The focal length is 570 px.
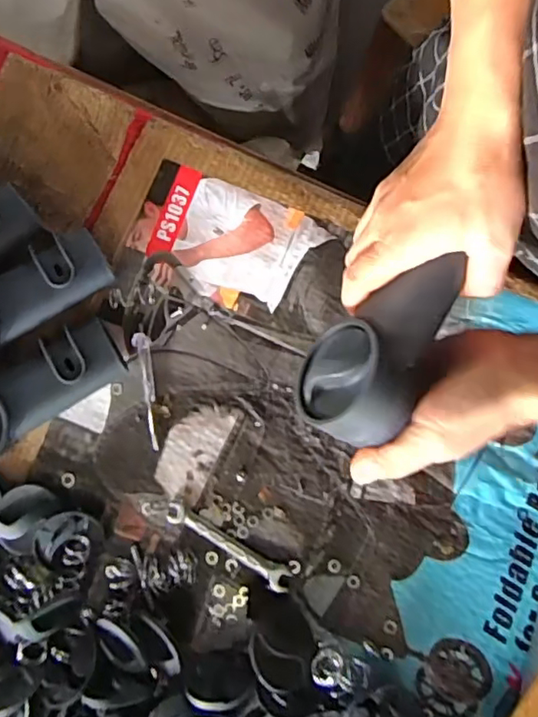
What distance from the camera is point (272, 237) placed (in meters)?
0.509

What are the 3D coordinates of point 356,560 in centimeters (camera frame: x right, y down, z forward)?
(7.3, 16.1, 54.0)

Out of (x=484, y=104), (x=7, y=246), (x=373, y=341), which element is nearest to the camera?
(x=484, y=104)

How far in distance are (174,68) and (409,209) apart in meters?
0.695

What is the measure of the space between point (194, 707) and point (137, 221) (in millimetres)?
392

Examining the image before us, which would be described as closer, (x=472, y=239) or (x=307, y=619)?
(x=472, y=239)

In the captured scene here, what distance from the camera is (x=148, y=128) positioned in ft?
1.639

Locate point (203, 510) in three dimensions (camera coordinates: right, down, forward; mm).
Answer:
(-59, 122, 538)

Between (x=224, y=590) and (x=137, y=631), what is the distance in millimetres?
76

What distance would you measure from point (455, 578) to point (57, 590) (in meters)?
0.335

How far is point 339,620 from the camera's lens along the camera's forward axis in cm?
54.5

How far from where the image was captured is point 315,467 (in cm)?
53.5

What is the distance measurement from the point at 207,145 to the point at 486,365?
12.62 inches

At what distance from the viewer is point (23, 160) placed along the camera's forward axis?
49.9 cm

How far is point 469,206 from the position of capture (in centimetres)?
29.1

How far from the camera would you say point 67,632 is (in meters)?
0.527

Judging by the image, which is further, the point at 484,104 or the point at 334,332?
the point at 334,332

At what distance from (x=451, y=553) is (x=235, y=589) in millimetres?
187

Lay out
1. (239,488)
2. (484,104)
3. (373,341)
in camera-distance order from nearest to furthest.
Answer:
(484,104) < (373,341) < (239,488)

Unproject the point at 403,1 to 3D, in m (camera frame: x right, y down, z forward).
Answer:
(0.189, -0.507, 0.726)

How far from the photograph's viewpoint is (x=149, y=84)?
1.012 meters

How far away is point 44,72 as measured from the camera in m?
0.487

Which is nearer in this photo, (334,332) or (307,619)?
(334,332)
